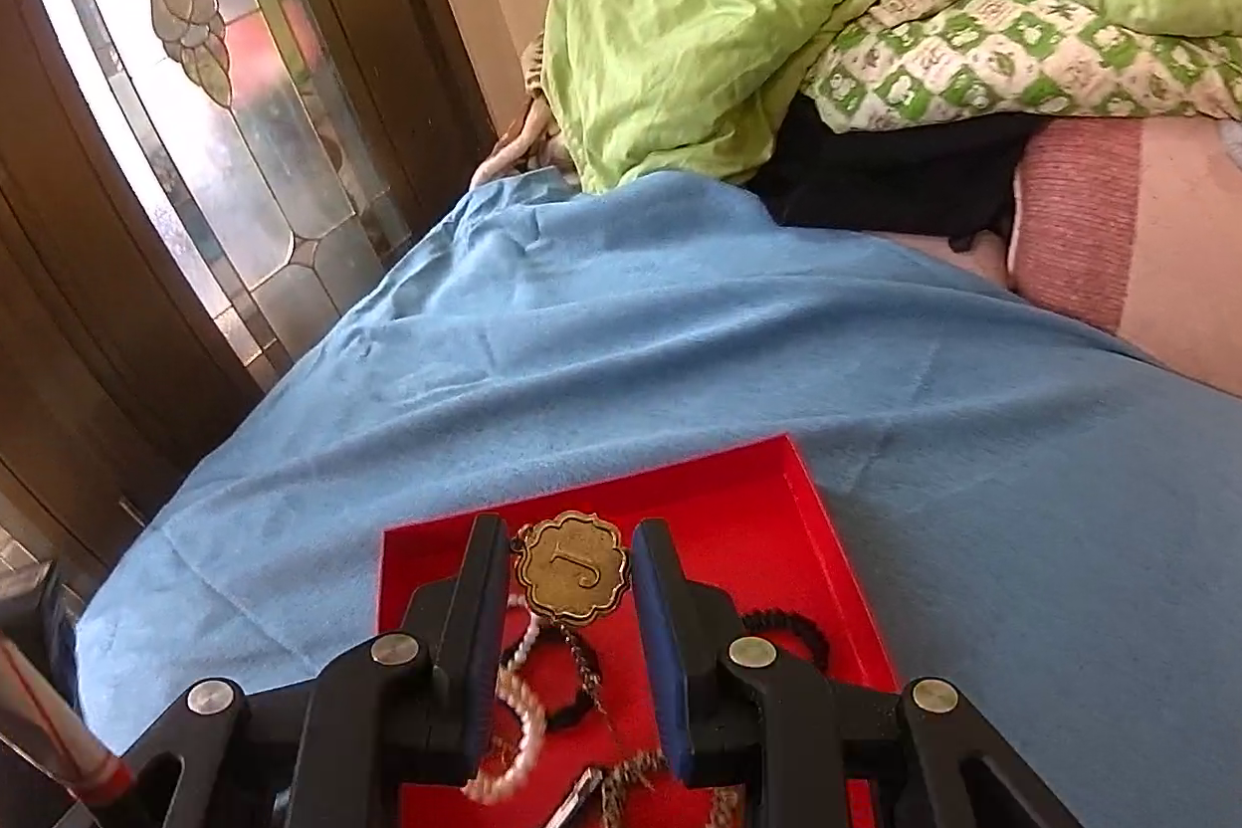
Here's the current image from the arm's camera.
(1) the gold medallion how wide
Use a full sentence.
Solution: The estimated width of the gold medallion is 22 mm.
